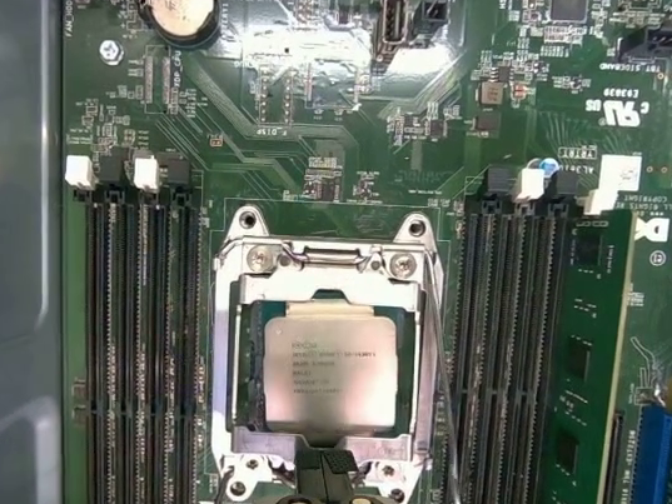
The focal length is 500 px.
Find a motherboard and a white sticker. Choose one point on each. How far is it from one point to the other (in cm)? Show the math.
Motherboard: at (378, 211), depth: about 16.6 cm
White sticker: at (621, 170), depth: about 16.3 cm
Gap in the image plane: about 8.2 cm
Depth gap = 16.6 - 16.3 = 0.3 cm
Straight-line distance = sqrt(gap in the image plane^2 + depth gap^2) = sqrt(8.2^2 + 0.3^2) = 8.2 cm
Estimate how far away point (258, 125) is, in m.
0.16
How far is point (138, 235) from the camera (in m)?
0.16
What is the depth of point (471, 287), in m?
0.17
